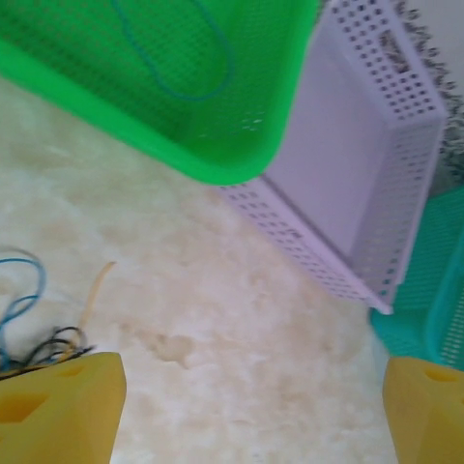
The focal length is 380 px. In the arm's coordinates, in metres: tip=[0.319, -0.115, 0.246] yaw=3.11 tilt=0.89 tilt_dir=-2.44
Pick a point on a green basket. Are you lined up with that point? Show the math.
Green basket: pixel (76, 52)
Spot straight below the gripper: (29, 305)
Error right in the picture ≈ 0.022 m
Error up in the picture ≈ 0.196 m
Picture right, in the arm's axes = (cos(yaw), sin(yaw)) = (cos(3.11), sin(3.11)) = (-1.000, 0.032)
Picture up, in the arm's axes = (-sin(yaw), cos(yaw)) = (-0.032, -1.000)
Move = error right × picture right + error up × picture up = 0.022 × (-1.000, 0.032) + 0.196 × (-0.032, -1.000) = (-0.028, -0.195) m
Goal = tip + move = (0.319, -0.115) + (-0.028, -0.195) = (0.291, -0.310) m
Distance to move = √((-0.028)² + (-0.195)²) = 0.197 m
Lined up (within 0.02 m)? 0.197 ≥ 0.02, so no
